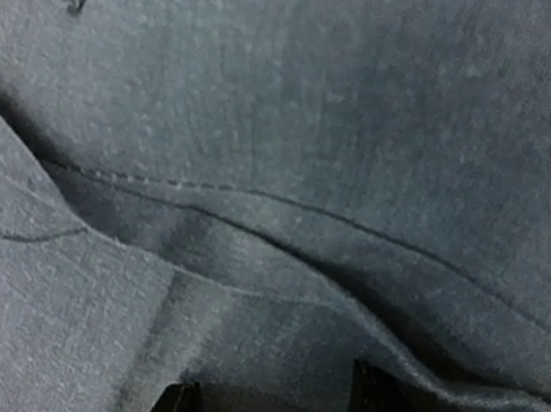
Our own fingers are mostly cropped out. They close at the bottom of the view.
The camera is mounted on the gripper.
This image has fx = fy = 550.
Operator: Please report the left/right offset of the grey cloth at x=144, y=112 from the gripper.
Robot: 2.3 cm left
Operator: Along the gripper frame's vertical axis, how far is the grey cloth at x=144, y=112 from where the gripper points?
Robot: 4.8 cm up
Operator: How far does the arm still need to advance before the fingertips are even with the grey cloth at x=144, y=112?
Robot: 2.8 cm
